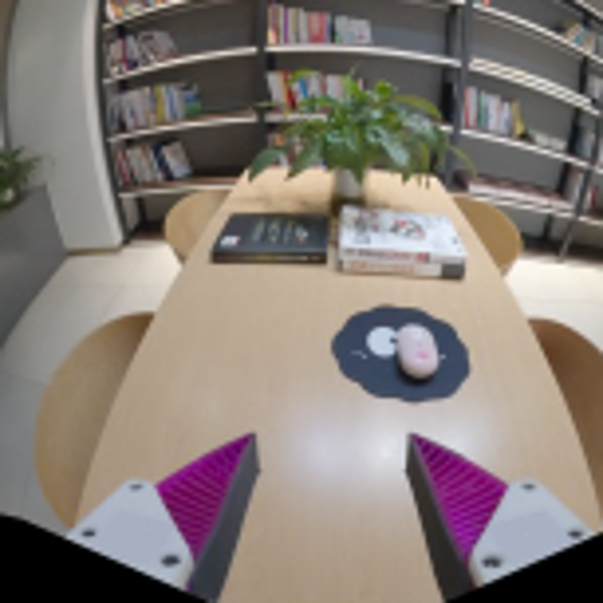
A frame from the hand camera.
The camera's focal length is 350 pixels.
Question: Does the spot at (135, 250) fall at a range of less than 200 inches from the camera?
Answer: Yes.

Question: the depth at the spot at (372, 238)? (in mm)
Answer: 694

